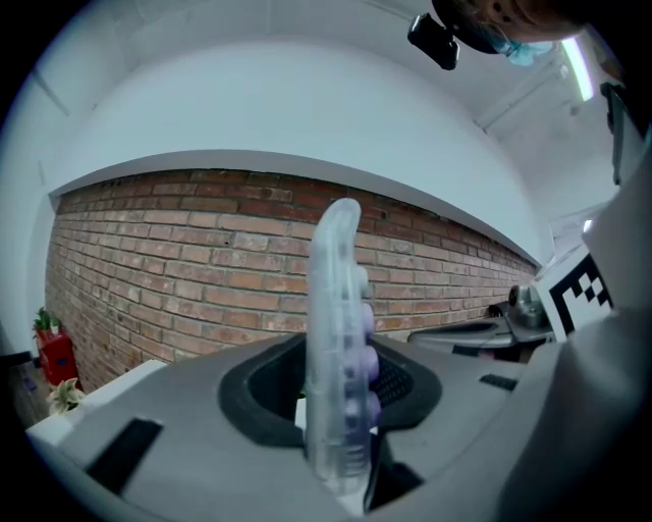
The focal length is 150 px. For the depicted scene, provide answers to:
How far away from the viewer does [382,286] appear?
0.510 metres

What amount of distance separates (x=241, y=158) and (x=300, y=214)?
0.808ft

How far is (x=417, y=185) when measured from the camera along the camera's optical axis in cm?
43.2

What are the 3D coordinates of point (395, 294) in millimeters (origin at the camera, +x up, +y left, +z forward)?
(-123, -250, 519)

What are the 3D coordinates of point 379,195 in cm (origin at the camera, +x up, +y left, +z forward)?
(25.5, -20.8, 56.0)

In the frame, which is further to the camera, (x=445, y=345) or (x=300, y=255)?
(x=300, y=255)

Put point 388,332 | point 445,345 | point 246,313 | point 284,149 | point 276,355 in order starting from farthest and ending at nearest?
point 388,332
point 246,313
point 284,149
point 445,345
point 276,355

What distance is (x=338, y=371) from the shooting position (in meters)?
0.066

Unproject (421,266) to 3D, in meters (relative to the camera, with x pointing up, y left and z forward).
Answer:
(-0.027, -0.381, 0.561)

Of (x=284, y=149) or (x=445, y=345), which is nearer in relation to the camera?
(x=445, y=345)

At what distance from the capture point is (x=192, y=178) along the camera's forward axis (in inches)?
16.30

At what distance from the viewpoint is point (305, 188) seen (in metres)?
0.498

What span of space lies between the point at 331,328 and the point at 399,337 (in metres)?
0.562

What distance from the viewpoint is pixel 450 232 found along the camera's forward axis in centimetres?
63.5

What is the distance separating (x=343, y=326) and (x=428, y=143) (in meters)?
0.795

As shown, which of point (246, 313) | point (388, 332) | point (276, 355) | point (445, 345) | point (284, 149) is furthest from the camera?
point (388, 332)

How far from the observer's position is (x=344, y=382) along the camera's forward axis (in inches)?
2.51

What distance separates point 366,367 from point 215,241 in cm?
51.5

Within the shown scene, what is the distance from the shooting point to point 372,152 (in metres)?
0.409

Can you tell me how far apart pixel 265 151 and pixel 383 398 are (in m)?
0.496

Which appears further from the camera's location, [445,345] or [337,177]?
[337,177]

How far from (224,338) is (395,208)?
0.756 metres

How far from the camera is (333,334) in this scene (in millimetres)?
72
